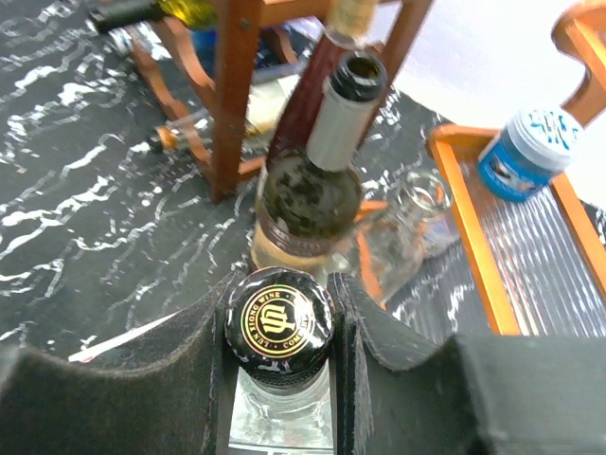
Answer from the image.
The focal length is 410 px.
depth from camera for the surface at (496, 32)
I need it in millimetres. 577
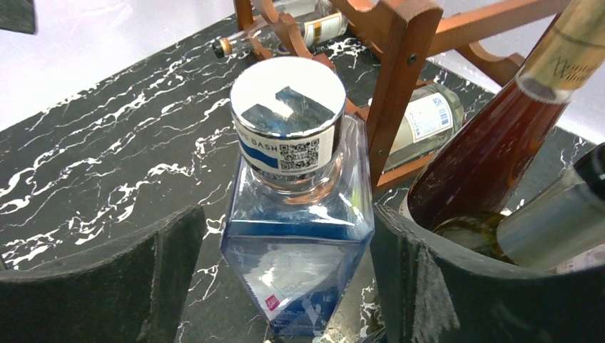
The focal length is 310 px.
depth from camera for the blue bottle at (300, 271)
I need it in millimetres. 139
